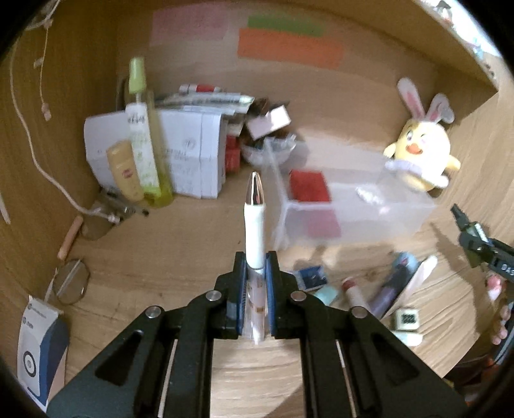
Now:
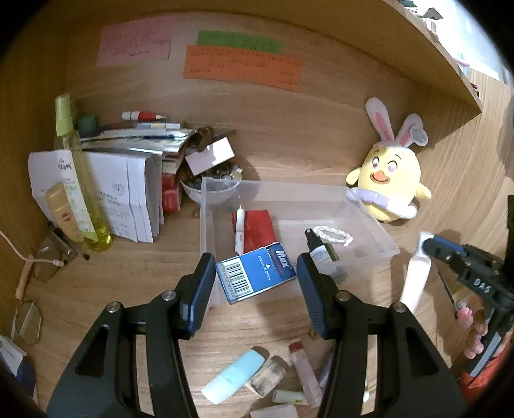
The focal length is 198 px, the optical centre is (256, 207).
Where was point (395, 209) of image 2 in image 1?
[429, 178]
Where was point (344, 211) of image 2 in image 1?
[385, 179]
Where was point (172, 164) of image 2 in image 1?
[236, 126]
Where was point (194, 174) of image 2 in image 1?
[254, 138]
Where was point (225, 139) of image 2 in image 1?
[282, 107]
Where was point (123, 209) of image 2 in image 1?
[190, 163]
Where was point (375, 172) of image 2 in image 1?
[409, 145]
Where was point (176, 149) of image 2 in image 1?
[244, 111]
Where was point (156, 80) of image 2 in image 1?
[211, 57]
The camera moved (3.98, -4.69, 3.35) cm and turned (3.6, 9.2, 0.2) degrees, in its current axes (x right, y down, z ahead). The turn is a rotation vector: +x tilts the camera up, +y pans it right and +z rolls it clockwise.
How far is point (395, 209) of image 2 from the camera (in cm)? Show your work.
Match in image 1: (429, 178)
Lens distortion: too large to triangulate
Estimated depth ≈ 31.6 cm
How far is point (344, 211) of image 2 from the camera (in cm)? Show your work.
Match in image 1: (385, 179)
Lens distortion: too large to triangulate
Estimated depth ≈ 34.3 cm
